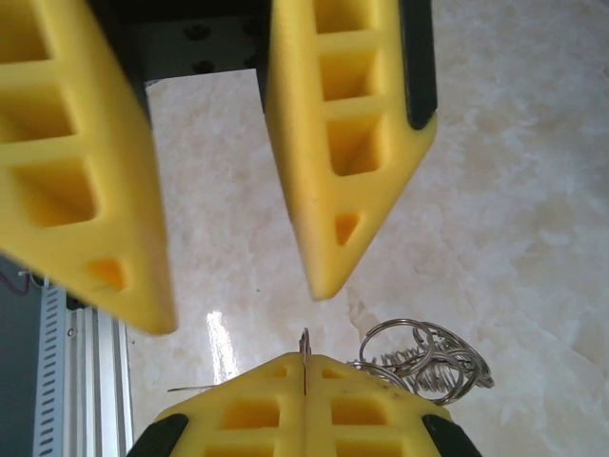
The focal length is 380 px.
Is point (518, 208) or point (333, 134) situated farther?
point (518, 208)

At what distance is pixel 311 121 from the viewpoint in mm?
64

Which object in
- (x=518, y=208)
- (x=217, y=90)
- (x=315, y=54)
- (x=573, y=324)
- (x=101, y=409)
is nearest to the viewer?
(x=315, y=54)

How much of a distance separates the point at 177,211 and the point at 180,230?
0.03 meters

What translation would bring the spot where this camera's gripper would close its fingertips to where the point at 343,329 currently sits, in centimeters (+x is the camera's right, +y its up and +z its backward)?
(3.9, -6.5, -29.4)

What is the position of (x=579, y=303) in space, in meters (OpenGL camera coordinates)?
(0.251, -0.065, -0.339)

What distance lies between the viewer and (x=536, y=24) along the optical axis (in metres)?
0.48

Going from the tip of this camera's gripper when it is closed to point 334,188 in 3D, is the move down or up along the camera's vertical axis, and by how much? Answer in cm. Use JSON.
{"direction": "up", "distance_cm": 4.3}

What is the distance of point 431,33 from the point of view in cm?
6.7

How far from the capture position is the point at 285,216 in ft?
1.52

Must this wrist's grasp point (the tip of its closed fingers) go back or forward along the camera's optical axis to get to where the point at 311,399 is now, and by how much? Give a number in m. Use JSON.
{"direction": "back", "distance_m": 0.024}

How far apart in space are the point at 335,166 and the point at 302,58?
0.090ft

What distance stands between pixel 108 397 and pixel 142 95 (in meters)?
0.44

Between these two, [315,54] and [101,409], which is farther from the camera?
[101,409]

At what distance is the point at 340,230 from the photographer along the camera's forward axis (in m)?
0.07

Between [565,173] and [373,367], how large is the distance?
28.7cm

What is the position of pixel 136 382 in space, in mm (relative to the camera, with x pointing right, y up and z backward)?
(-193, -172, -426)

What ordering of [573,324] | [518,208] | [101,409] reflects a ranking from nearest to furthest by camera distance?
[573,324], [518,208], [101,409]

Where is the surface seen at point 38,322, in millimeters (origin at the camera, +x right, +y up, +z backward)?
(-361, -122, -502)

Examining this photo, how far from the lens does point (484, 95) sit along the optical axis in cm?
45.9

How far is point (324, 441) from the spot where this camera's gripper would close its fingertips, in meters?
0.04

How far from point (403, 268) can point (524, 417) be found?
0.545 feet

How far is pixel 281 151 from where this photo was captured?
0.09 meters

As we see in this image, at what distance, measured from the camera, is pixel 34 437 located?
0.43 metres

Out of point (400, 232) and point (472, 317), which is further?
point (400, 232)

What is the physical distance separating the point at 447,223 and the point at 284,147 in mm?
360

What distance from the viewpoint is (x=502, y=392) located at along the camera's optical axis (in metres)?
0.33
